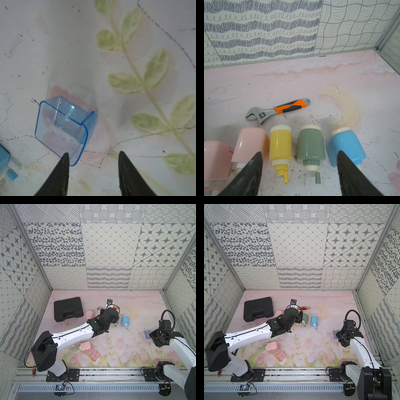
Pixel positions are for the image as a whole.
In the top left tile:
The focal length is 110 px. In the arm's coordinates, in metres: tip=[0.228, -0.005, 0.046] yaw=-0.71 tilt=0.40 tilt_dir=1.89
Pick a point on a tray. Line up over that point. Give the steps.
Tray: pixel (63, 129)
Where the gripper would land: (103, 134)
Error right in the image: about -0.056 m
Error up in the image: about -0.004 m
Image right, in the arm's axes = (cos(yaw), sin(yaw)) = (cos(-0.71), sin(-0.71)) = (0.758, -0.652)
Image up, in the arm's axes = (-sin(yaw), cos(yaw)) = (0.652, 0.758)
Move = error right * image right + error up * image up = -0.056 * (0.758, -0.652) + (-0.004) * (0.652, 0.758) = (-0.045, 0.033) m
Target = tip + move = (0.228, -0.005) + (-0.045, 0.033) = (0.183, 0.028) m
Length of the move = sqrt((-0.045)^2 + 0.033^2) = 0.056 m
Lined up before the move (within 0.02 m)? 0.056 >= 0.02, so no
